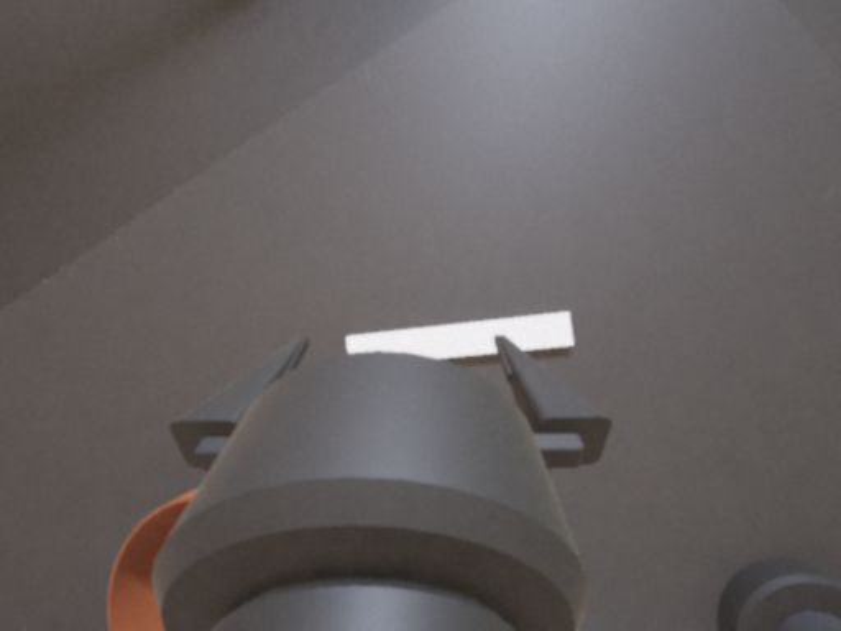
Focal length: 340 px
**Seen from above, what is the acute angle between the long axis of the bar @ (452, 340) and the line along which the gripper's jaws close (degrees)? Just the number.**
5

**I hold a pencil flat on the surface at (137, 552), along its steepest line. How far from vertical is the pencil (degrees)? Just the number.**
2

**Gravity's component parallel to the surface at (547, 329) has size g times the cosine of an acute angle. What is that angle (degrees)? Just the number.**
90

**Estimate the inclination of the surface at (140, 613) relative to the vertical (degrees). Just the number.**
2

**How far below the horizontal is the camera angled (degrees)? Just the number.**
80

